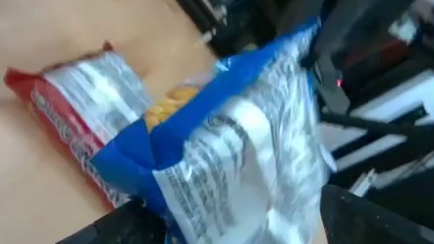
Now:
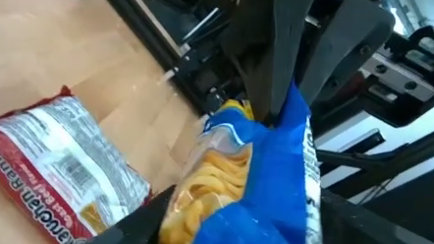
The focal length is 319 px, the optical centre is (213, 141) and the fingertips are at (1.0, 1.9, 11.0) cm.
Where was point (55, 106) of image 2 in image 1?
[99, 61]
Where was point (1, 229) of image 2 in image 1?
[53, 178]
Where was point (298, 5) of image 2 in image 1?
out of view
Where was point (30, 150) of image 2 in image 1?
[78, 102]
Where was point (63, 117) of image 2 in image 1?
[107, 72]
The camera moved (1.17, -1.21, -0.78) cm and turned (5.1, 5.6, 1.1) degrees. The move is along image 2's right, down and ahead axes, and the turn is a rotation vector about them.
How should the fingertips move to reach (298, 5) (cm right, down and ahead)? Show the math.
In image 1: out of view, so can't triangulate
Estimated depth ≈ 14.5 cm
Right of the camera = (x − centre x) × depth ÷ focal length = (298 − 213) × 14.5 ÷ 319 = 3.9 cm
Down from the camera = (y − centre y) × depth ÷ focal length = (5 − 141) × 14.5 ÷ 319 = -6.2 cm
From the fingertips = (right, down, depth) − fingertips = (3.9, -6.2, 14.5) − (1.0, 1.9, 11.0) = (2.9, -8.1, 3.5) cm
Between the fingers? no
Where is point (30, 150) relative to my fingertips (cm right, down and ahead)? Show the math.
In image 1: (78, 102)
Lens distortion: small
With the camera's turn undone = (78, 102) rotated by (-5.1, -5.6, -1.1) degrees = (40, 132)
Disparity in y = 132 − 150 = -18 px
Pixels from centre = 132 − 141 = -9 px
Depth = (focal length × move down − pixels from centre × move ahead) ÷ disparity = (319 × (-1.21) − (-9) × (-0.78)) ÷ (-18) = (-385.99 − 7.02) ÷ (-18) = -393.01 ÷ (-18) = 21.8 cm
Right of the camera = (x − centre x) × depth ÷ focal length = (30 − 213) × 21.8 ÷ 319 = -12.5 cm
Down from the camera = (y − centre y) × depth ÷ focal length = (150 − 141) × 21.8 ÷ 319 = 0.6 cm
From the fingertips = (right, down, depth) − fingertips = (-12.5, 0.6, 21.8) − (1.0, 1.9, 11.0) = (-13.5, -1.3, 10.8) cm
Between the fingers? no
